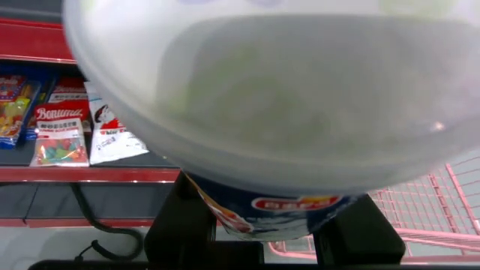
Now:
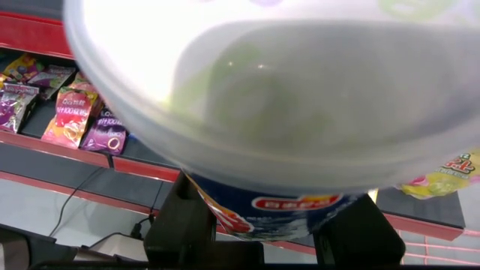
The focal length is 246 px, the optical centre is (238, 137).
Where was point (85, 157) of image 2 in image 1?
out of view
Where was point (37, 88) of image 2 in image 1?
out of view
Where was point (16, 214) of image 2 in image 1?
out of view
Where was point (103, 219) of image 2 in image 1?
out of view
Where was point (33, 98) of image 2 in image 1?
out of view
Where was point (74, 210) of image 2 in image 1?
out of view
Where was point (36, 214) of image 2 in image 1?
out of view
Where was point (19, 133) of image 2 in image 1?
out of view
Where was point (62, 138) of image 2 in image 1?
out of view
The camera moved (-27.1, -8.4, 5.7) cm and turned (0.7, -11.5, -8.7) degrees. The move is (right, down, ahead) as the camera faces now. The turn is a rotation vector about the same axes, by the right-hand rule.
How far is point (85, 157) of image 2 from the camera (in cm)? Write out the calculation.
In image 1: out of view, so can't triangulate
Depth by eye ~ 67.4 cm
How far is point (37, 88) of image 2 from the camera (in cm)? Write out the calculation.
In image 1: out of view, so can't triangulate
Depth by eye ~ 71.7 cm
